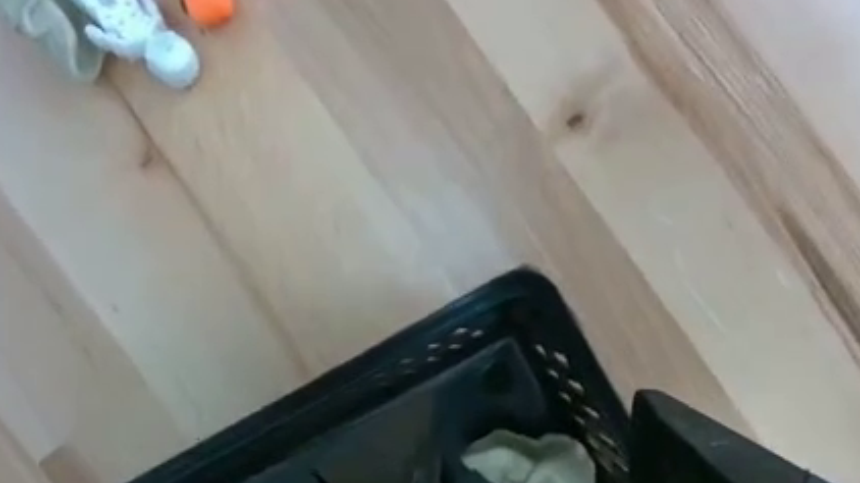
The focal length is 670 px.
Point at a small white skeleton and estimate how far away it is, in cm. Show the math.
Pixel: (129, 31)
Edge pixels: (108, 51), (159, 11)
Apparent size = sqrt((159 - 108)^2 + (51 - 11)^2) = 65 px
Physical size ≈ 1.7 cm
Distance = focal length * physical size / apparent size = 670 * 1.7 / 65 = 17.5 cm
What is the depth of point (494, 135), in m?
0.181
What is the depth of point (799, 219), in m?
0.176
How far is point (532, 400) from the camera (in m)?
0.183
